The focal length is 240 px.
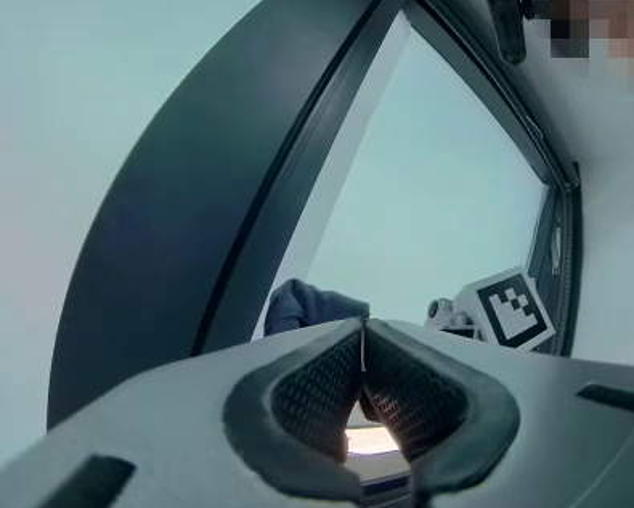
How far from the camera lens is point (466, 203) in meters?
0.470

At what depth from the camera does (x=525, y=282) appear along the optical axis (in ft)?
0.509

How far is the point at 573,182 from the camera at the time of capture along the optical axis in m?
0.479

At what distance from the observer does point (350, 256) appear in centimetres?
40.3

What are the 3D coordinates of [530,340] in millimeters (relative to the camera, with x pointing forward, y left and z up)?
(139, -152, -72)

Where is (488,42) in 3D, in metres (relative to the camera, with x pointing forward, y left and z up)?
(0.284, -0.328, 0.403)

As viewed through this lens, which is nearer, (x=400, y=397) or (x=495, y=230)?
(x=400, y=397)

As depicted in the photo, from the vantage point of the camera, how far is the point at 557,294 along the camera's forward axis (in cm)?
49.9

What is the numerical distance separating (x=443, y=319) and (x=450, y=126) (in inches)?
17.41

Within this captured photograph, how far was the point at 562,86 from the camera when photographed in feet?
1.040

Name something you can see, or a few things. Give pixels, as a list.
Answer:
- dark mullion (247, 179)
- cloth (310, 306)

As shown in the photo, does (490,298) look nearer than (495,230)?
Yes

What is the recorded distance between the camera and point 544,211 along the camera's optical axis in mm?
555

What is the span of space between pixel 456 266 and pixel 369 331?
0.478m

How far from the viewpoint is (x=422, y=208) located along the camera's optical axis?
436mm

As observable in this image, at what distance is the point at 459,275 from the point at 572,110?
56.5 centimetres

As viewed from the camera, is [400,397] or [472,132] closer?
[400,397]

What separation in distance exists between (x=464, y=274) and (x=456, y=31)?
0.517 meters
